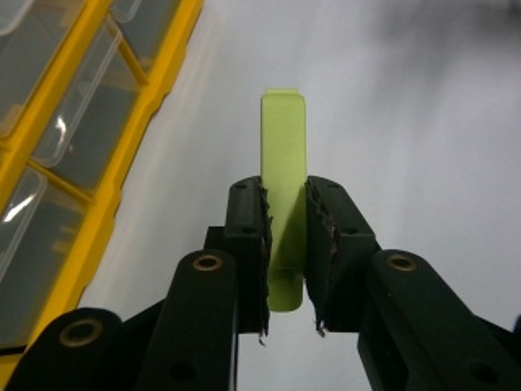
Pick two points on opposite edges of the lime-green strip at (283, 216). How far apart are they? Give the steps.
Actual span: about 6.4 cm
Edges: (283, 90), (283, 310)
Span in pixels = 310 - 90 = 220 px
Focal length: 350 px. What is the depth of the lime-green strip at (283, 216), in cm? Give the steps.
Depth = focal length * actual span / span in pixels = 350 * 6.4 / 220 = 10.2 cm
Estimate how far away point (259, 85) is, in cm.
34.4
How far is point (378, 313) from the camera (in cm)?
7.1
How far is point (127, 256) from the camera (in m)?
0.30
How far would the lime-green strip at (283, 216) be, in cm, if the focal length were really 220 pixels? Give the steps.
Depth = focal length * actual span / span in pixels = 220 * 6.4 / 220 = 6.4 cm
